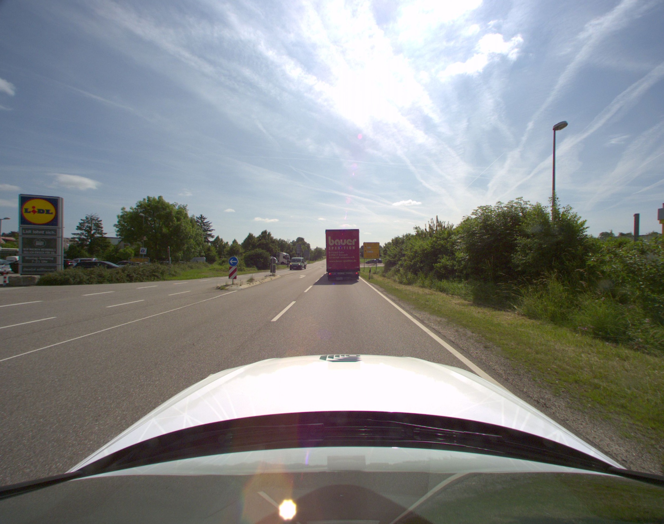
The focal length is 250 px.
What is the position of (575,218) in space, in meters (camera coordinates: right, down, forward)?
(7.54, -1.30, 7.85)

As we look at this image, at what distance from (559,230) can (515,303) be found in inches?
101

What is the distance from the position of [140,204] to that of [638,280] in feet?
110

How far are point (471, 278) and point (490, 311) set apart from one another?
7.68 ft

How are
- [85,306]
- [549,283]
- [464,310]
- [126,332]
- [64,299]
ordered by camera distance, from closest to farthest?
[126,332], [549,283], [464,310], [85,306], [64,299]

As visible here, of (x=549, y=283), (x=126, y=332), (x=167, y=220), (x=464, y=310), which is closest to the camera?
(x=126, y=332)

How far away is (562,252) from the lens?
766cm

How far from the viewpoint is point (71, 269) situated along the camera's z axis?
56.2ft

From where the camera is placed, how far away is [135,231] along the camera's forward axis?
79.7 ft

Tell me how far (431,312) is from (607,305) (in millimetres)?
3609

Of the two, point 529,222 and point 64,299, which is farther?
point 64,299

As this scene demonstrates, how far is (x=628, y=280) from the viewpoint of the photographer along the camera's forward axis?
5121 millimetres

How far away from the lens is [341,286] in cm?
1516

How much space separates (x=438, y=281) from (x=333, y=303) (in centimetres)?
849

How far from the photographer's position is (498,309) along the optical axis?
26.2 feet

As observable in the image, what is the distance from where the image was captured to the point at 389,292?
11.7 m

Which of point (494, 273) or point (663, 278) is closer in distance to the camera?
point (663, 278)

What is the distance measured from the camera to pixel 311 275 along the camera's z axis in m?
25.7

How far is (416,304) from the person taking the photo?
28.7ft

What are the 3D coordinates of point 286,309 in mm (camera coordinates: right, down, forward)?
(-1588, 1535, 7816)

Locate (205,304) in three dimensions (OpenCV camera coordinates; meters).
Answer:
(-4.82, 1.58, 9.14)

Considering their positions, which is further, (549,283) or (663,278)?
(549,283)

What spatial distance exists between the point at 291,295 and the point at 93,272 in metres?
16.9
